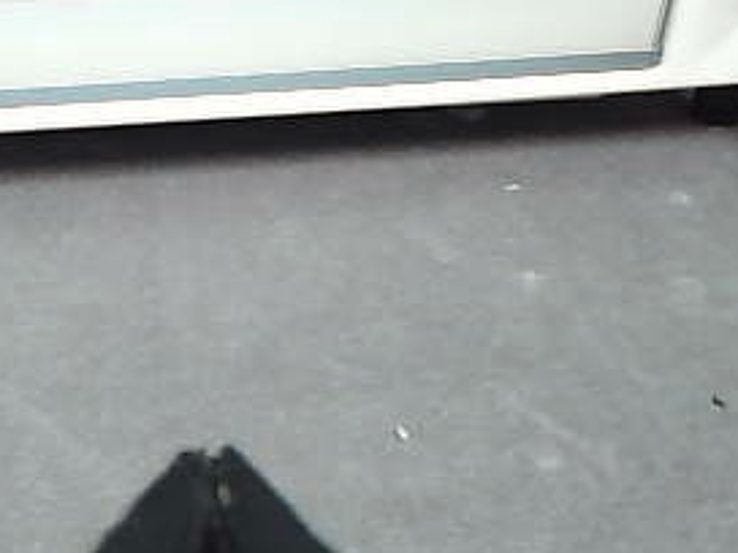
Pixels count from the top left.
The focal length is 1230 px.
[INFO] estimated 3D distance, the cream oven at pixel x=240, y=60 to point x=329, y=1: 3.3cm.
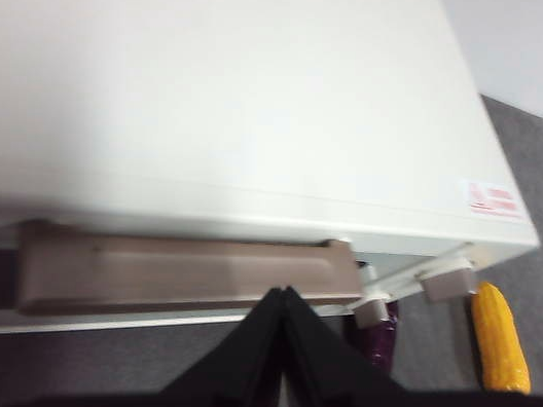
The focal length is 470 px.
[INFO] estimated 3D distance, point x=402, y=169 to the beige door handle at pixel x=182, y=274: 13.3cm.
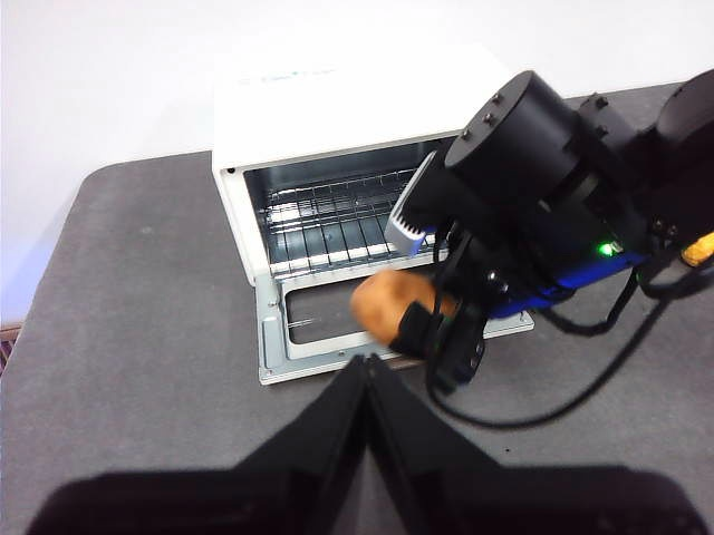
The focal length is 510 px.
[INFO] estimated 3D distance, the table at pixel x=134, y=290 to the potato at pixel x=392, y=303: 45.1cm.
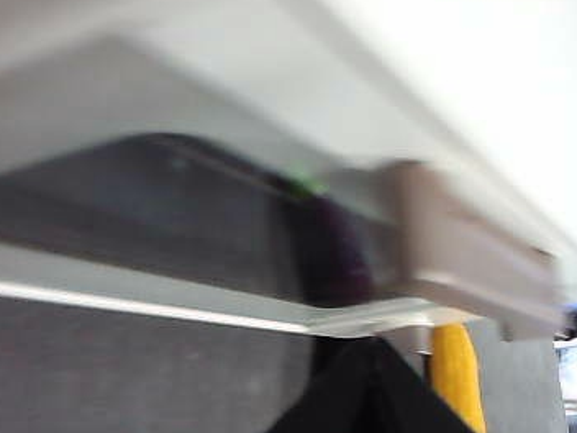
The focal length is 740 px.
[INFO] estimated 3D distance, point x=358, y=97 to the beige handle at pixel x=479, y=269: 7.0cm.
